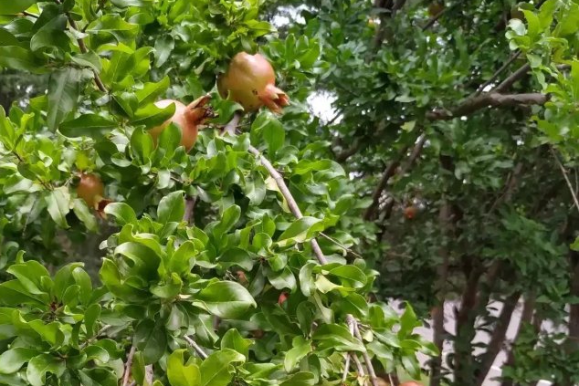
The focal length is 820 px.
1. The thin twig at x=289, y=199 and the slender tree trunk at x=439, y=321: which of them is farther from the lens?
The slender tree trunk is the farther one.
2. Tell me the distance between the slender tree trunk at x=439, y=321 and the thin twig at x=289, y=199.
6.1 feet
